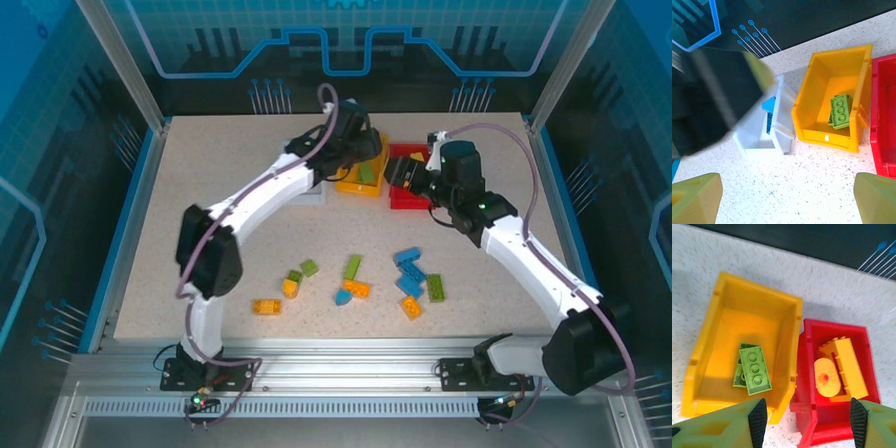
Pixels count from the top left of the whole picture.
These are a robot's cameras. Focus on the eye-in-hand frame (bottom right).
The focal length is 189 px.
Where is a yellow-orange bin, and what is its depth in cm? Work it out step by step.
Pixel: (702, 355)
Endpoints: (697, 342), (796, 376)
Span in pixels = sqrt((796 - 697)^2 + (376 - 342)^2) = 105 px
True span: about 12.1 cm
Depth = focal length * true span / span in pixels = 189 * 12.1 / 105 = 21.8 cm
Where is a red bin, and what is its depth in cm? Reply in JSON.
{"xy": [808, 369], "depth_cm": 25.5}
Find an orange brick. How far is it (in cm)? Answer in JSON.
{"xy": [847, 362], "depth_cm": 29.9}
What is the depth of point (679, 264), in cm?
29.9
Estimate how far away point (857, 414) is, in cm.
8.2
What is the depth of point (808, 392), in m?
0.25
